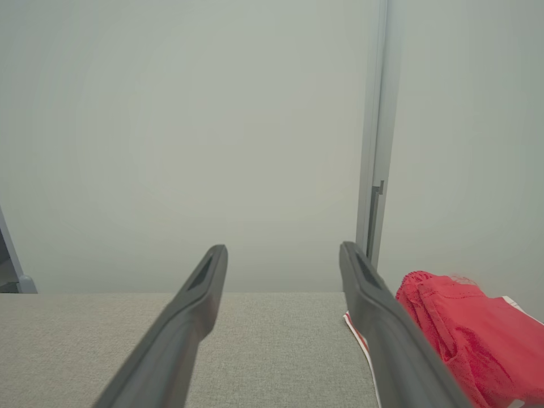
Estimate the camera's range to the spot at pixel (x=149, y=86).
655 millimetres
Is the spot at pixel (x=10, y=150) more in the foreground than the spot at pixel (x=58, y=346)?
no
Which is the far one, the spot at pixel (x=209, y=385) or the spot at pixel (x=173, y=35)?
the spot at pixel (x=173, y=35)
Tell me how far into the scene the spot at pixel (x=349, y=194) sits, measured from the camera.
694 millimetres
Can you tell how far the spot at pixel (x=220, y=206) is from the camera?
717 millimetres
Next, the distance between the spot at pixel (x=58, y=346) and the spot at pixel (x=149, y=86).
542 millimetres
